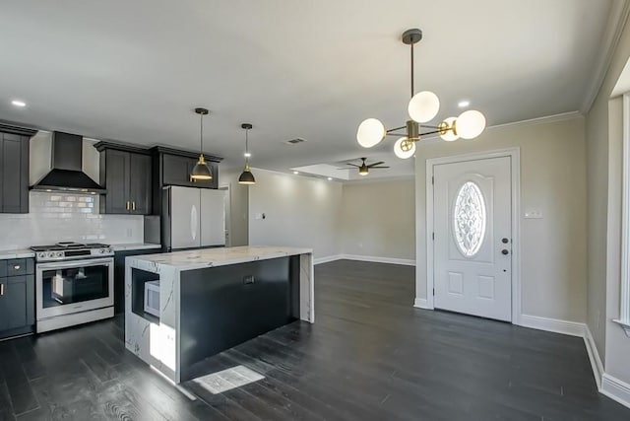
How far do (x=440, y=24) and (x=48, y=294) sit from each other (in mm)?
4824

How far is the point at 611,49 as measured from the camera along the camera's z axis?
2152mm

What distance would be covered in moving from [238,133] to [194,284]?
225 centimetres

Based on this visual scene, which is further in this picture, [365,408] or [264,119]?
[264,119]

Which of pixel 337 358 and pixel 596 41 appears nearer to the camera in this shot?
pixel 596 41

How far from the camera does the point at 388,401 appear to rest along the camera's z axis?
2.32m

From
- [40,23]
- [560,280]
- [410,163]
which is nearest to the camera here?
[40,23]

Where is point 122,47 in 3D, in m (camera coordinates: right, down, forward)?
(-1.30, -1.10, 2.15)

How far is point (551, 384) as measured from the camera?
2.57 metres

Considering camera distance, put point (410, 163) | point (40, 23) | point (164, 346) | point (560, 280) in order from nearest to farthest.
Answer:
point (40, 23) → point (164, 346) → point (560, 280) → point (410, 163)

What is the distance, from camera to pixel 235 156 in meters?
5.93

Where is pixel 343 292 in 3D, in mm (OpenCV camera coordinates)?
(497, 1448, 5648)

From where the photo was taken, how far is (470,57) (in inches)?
90.7

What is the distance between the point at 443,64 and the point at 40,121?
14.5 ft

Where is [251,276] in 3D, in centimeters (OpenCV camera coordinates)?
(-70, 73, 353)

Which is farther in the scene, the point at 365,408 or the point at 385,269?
the point at 385,269

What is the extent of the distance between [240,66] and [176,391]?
2.56 metres

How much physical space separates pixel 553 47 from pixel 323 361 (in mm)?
3060

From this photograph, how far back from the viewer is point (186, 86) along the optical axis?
2783mm

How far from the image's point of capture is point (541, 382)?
260 cm

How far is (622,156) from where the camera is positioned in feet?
7.58

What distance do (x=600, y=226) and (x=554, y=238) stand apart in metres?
1.02

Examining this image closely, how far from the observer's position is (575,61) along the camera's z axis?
2379mm
